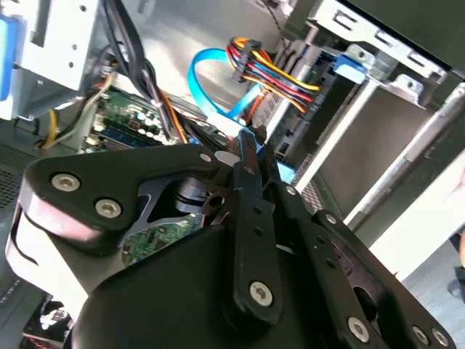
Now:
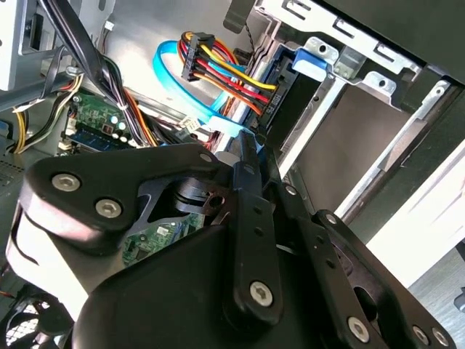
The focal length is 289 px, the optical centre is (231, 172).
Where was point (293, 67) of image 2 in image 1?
[335, 71]
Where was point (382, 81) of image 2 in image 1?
[410, 83]
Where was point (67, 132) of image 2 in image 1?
[97, 128]
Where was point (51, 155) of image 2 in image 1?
[75, 150]
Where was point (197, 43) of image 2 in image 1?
[250, 50]
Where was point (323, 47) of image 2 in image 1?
[362, 53]
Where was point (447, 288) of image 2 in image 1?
[438, 277]
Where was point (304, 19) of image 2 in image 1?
[351, 30]
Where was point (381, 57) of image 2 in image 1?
[414, 62]
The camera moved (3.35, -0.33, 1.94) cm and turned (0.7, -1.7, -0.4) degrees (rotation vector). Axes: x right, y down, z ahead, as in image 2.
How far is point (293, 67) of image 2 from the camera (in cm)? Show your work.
In image 1: (335, 71)
Lens distortion: small
With the camera's turn undone = (335, 71) rotated by (-0.7, 1.7, 0.4) degrees = (345, 75)
Disparity in x = 345 - 293 = 52 px
Pixels from centre = 345 - 231 = 114 px
Depth = (focal length · move right - pixels from centre · move ahead) / disparity = (289 · 3.35 - 114 · 1.94) / 52 = (968.15 - 221.16) / 52 = 746.99 / 52 = 14.4 cm
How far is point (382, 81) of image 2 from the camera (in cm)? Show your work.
In image 1: (410, 83)
Lens distortion: small
With the camera's turn undone = (410, 83) rotated by (-0.7, 1.7, 0.4) degrees = (422, 86)
Disparity in x = 422 - 382 = 40 px
Pixels from centre = 422 - 231 = 191 px
Depth = (focal length · move right - pixels from centre · move ahead) / disparity = (289 · 3.35 - 191 · 1.94) / 40 = (968.15 - 370.54) / 40 = 597.61 / 40 = 14.9 cm
